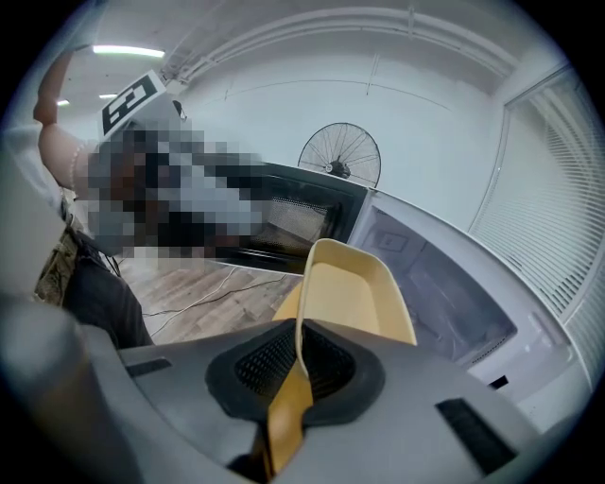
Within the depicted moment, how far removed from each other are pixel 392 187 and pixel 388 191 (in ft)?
0.178

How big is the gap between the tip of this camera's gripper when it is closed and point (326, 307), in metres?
0.058

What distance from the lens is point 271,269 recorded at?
34.0 centimetres

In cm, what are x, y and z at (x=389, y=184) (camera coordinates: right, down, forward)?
(88.9, -63.4, 124.6)

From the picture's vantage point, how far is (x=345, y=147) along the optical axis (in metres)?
1.018

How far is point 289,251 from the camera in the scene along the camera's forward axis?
1.089 feet

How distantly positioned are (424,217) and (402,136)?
5.162ft

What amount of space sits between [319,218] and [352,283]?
6.07 inches

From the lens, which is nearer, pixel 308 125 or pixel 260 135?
pixel 308 125

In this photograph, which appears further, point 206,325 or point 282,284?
point 282,284

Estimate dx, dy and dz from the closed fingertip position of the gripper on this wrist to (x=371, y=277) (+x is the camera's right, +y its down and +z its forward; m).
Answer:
(0.102, -0.011, 0.078)

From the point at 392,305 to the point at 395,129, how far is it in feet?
5.574

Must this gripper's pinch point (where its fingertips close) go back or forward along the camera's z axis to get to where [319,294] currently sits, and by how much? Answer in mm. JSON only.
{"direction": "forward", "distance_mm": 50}

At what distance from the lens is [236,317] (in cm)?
91.9

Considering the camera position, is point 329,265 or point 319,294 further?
point 329,265

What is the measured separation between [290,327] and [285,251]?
24.2 cm

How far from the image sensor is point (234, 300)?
3.368 feet

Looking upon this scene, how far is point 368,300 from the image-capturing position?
16.9 cm

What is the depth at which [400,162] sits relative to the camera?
1115mm

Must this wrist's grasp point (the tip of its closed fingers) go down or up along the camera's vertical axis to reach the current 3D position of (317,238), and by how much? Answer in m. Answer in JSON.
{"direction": "up", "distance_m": 0.072}

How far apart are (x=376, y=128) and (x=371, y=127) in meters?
0.049

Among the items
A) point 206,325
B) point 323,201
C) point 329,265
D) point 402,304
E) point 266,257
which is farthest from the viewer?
point 206,325

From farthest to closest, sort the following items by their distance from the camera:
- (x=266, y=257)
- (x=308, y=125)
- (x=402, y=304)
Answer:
1. (x=308, y=125)
2. (x=266, y=257)
3. (x=402, y=304)

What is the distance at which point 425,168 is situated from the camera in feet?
3.316

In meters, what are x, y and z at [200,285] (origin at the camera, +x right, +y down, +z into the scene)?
(-0.842, 0.322, 1.021)

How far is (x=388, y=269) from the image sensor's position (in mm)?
166

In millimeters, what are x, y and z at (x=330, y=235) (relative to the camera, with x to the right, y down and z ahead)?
(61, -25, 305)
